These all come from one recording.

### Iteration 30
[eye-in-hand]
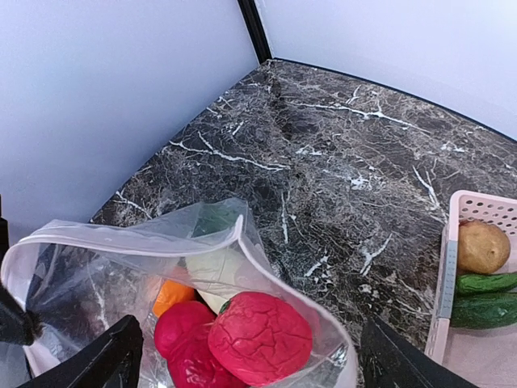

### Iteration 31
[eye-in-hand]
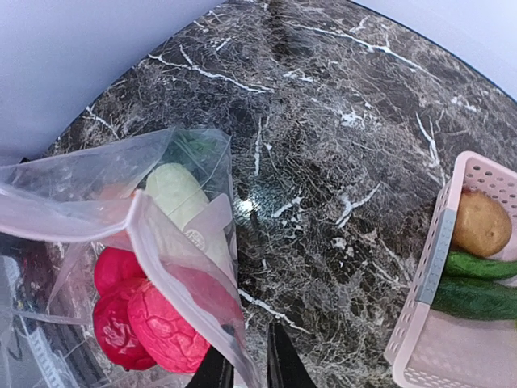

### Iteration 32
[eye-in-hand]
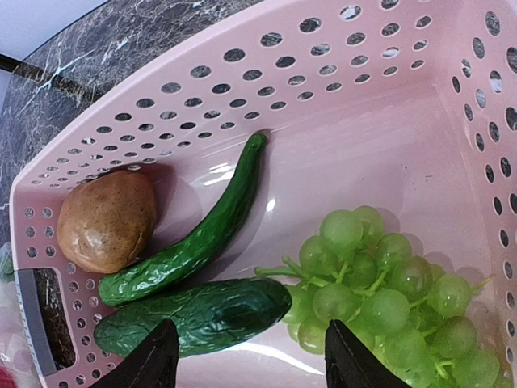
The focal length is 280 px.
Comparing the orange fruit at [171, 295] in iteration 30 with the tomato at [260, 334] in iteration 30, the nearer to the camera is the tomato.
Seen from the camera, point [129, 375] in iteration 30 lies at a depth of 7.8 cm.
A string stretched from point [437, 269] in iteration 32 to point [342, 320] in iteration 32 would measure 5.1 cm.
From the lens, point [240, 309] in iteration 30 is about 17.8 cm away.
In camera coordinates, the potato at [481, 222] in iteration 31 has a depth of 19.6 cm.
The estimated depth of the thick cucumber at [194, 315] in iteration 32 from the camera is 11.9 cm.
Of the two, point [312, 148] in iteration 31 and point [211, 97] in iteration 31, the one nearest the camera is point [312, 148] in iteration 31.
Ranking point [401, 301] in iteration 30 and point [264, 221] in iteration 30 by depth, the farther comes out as point [264, 221] in iteration 30.
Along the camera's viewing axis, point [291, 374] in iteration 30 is 15.8 cm out.
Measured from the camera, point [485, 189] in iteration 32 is 9.7 cm away.
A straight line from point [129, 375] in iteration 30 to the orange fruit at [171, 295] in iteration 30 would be 22.9 cm long.
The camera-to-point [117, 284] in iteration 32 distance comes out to 16.1 cm.
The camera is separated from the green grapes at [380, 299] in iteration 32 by 9.2 cm.
